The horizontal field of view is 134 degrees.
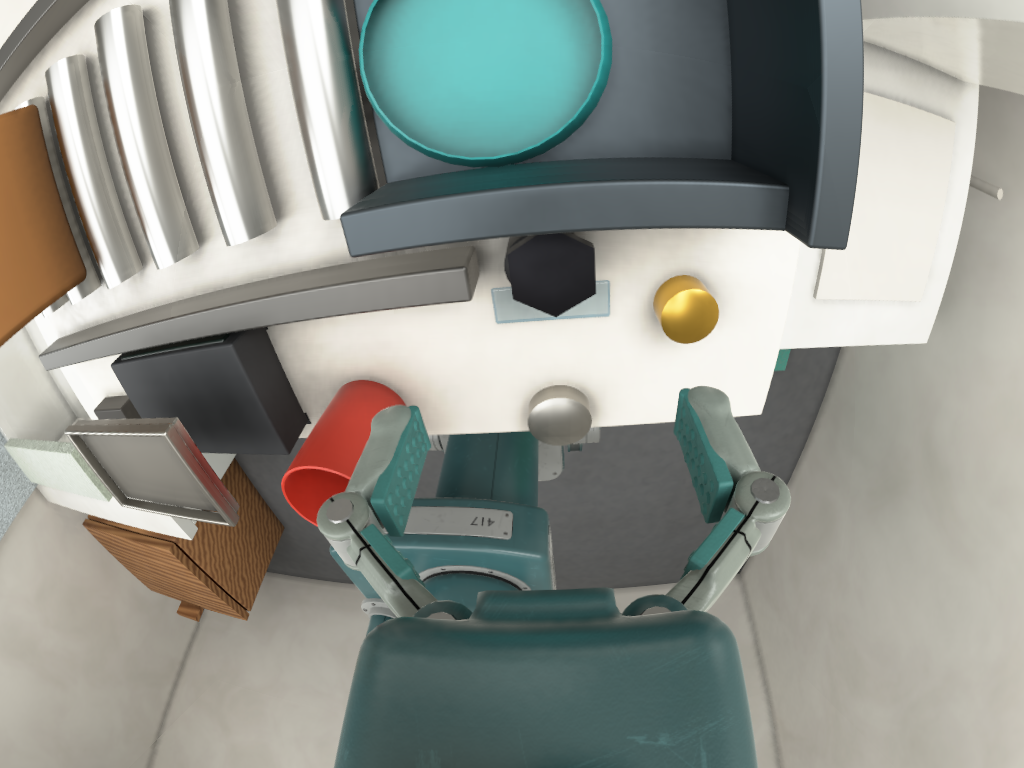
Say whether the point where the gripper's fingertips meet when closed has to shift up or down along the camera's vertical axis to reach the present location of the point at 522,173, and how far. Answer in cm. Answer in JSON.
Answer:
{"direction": "up", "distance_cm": 9.8}

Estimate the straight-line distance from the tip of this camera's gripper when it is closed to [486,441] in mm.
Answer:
590

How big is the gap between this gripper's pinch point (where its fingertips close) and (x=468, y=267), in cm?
12.1

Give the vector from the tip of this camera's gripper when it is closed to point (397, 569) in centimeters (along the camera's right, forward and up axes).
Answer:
(-3.2, -4.2, -2.7)

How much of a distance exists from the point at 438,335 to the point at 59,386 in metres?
2.269

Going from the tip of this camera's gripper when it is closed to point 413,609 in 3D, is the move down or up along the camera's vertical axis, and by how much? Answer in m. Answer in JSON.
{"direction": "down", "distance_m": 0.034}

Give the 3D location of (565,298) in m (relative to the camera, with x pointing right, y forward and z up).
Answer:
(0.026, 0.212, 0.042)

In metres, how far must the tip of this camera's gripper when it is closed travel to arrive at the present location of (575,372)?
0.172

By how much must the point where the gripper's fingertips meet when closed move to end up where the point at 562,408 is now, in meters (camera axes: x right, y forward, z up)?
(0.023, 0.166, -0.007)

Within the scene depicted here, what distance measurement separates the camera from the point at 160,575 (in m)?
1.453

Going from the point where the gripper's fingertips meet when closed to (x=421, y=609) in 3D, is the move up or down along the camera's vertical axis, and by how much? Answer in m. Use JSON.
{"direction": "down", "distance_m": 0.031}

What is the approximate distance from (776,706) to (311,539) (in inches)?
99.39

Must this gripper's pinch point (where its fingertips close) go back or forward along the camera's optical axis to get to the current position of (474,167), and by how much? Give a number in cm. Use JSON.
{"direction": "forward", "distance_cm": 7.6}

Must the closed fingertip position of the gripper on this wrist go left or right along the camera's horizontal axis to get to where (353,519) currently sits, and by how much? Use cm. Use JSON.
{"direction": "left", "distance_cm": 4.5}

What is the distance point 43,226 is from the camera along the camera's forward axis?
161 mm

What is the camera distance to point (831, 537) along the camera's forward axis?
1244mm

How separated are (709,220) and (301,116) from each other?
190mm

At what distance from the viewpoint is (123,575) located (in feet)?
5.225

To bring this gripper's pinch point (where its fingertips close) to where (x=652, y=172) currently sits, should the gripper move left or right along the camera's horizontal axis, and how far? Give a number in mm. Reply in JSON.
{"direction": "right", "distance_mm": 46}

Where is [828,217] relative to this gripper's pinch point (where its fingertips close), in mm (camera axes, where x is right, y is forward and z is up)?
(106, 3, 70)
